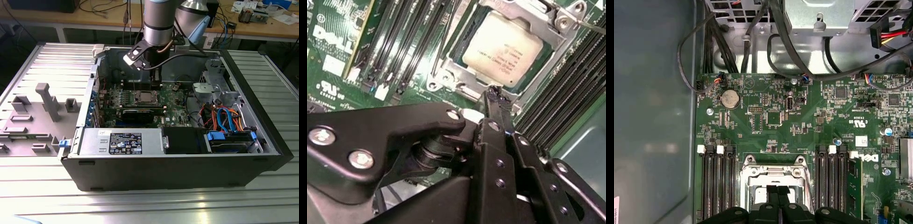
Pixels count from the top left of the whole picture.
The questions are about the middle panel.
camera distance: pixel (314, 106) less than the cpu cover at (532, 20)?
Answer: No.
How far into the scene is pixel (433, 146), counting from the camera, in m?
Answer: 0.110 m.
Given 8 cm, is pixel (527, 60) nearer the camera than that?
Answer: No.
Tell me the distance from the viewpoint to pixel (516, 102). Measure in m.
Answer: 0.203 m.
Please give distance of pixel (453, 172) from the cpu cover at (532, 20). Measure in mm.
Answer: 105 mm.
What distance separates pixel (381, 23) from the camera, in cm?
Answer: 17.6 cm.
